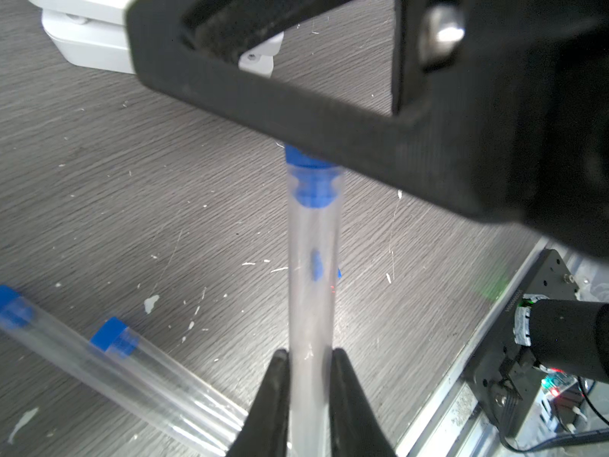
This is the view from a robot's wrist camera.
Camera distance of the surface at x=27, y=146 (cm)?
The surface at x=27, y=146 lies at roughly 15.3 cm from the camera.
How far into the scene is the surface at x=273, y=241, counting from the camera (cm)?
From the lens, the surface at x=273, y=241 is about 20.2 cm away.
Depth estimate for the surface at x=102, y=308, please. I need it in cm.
The z-distance from the camera to the surface at x=102, y=308 is 15.4 cm.
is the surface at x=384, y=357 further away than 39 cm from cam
No.
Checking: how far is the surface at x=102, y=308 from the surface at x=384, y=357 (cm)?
The 3D distance between the surface at x=102, y=308 and the surface at x=384, y=357 comes to 21.0 cm.
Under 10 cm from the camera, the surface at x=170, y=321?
No.
